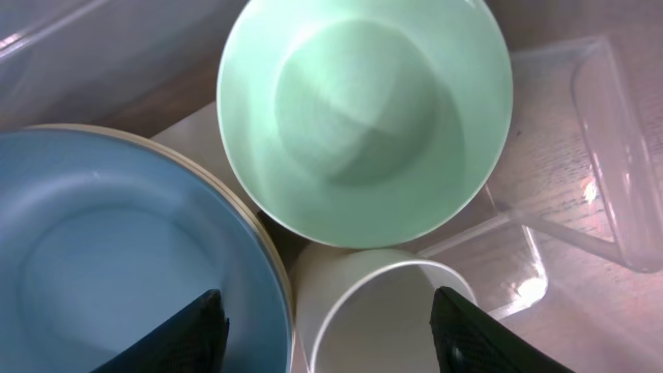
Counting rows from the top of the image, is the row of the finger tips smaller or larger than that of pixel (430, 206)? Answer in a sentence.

The row number is larger for the finger tips.

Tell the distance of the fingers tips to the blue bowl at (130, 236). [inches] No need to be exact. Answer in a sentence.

The distance from the fingertips to the blue bowl at (130, 236) is 6 in.

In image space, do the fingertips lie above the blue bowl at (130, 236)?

No.

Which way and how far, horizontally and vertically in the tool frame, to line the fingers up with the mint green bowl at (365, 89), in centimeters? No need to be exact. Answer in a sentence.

To line the gripper up with the mint green bowl at (365, 89) in its own frame, it should move 2 cm right and 4 cm up.

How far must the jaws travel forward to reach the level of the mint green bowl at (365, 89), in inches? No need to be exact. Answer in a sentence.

The along-axis distance from the fingertips to the mint green bowl at (365, 89) works out to 4 in.

